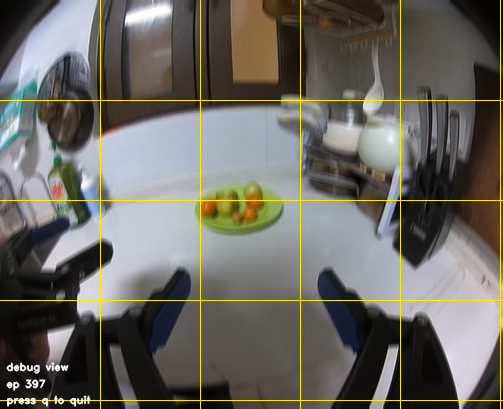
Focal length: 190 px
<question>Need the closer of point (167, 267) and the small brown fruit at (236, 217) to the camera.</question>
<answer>point (167, 267)</answer>
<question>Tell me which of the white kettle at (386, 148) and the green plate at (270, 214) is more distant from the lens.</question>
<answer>the green plate</answer>
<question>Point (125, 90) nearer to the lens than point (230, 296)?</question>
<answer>no</answer>
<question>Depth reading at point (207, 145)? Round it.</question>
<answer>approximately 58 centimetres</answer>
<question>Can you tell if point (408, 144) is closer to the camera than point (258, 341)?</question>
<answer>no</answer>
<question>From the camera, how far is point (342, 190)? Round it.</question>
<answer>approximately 53 centimetres</answer>
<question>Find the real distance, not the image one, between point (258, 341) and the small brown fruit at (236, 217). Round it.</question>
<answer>approximately 27 centimetres</answer>
